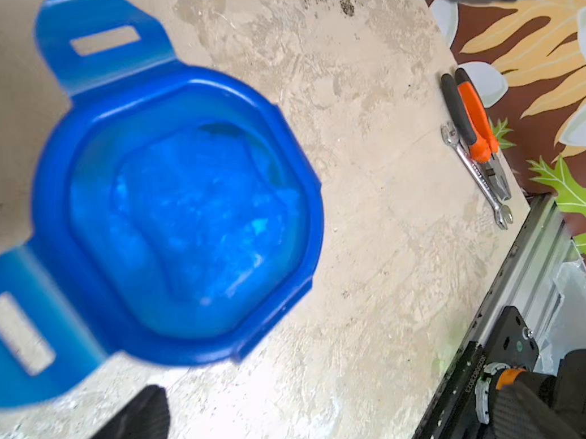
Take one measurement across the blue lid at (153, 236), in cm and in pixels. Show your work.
True size ≈ 8.2 cm
Edge pixels: (33, 195), (307, 290)
Size in pixels = √((307 − 33)² + (290 − 195)²) = 290 px
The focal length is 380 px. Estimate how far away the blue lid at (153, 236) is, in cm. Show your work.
Distance = focal length × true size ÷ size in pixels = 380 × 8.2 ÷ 290 = 10.7 cm
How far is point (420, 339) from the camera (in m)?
0.360
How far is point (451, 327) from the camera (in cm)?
39.0
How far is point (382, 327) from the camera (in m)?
0.336
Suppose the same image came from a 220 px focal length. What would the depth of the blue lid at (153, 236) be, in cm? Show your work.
Distance = focal length × true size ÷ size in pixels = 220 × 8.2 ÷ 290 = 6.2 cm
